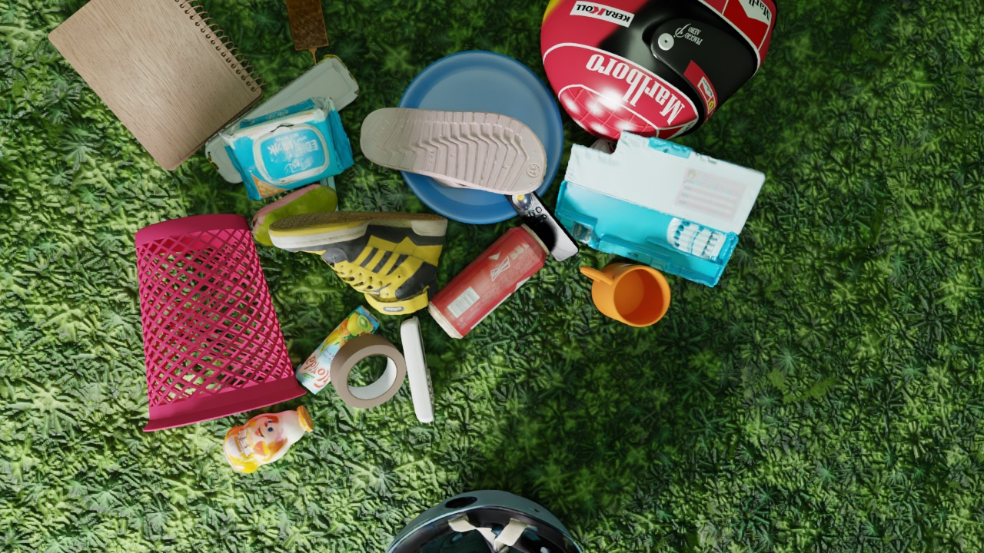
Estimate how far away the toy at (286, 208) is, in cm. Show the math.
Opposite edges: (252, 234), (334, 189)
Physical span across the line of sight ≈ 11.5 cm
Apparent span = √((334 − 252)² + (234 − 189)²) = 94 px
Focal length ≈ 710 px
Distance from the camera = focal length × physical span / apparent span = 710 × 11.5 / 94 = 86.9 cm
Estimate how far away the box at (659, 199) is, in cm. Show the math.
Opposite edges: (565, 172), (740, 231)
Physical span across the line of sight ≈ 22.9 cm
Apparent span = √((740 − 565)² + (231 − 172)²) = 185 px
Distance from the camera = focal length × physical span / apparent span = 710 × 22.9 / 185 = 87.9 cm
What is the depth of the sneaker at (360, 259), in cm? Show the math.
Opposite edges: (268, 233), (444, 238)
Physical span across the line of sight ≈ 21.5 cm
Apparent span = √((444 − 268)² + (238 − 233)²) = 176 px
Distance from the camera = focal length × physical span / apparent span = 710 × 21.5 / 176 = 86.7 cm
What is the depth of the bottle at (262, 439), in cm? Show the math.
Opposite edges: (226, 458), (310, 416)
Physical span across the line of sight ≈ 12.1 cm
Apparent span = √((310 − 226)² + (458 − 416)²) = 94 px
Distance from the camera = focal length × physical span / apparent span = 710 × 12.1 / 94 = 91.4 cm
